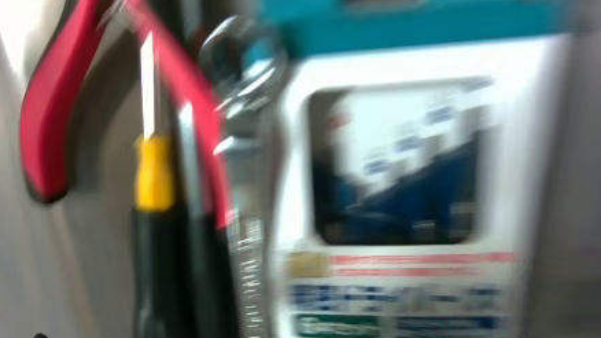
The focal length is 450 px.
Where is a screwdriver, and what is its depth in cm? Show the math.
Location: (155, 267)
Edges: (133, 218), (184, 217)
Size in pixels = √((184 − 133)² + (218 − 217)²) = 51 px
Real size ≈ 1.7 cm
Distance = focal length × real size / size in pixels = 450 × 1.7 / 51 = 15.0 cm
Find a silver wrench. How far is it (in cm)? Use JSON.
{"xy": [249, 279], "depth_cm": 14.7}
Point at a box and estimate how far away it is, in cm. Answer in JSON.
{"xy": [395, 239], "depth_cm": 13.1}
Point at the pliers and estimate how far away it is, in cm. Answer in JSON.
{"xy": [58, 103], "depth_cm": 13.8}
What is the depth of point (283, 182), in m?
0.129
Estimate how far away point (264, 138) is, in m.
0.125
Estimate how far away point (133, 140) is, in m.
0.156
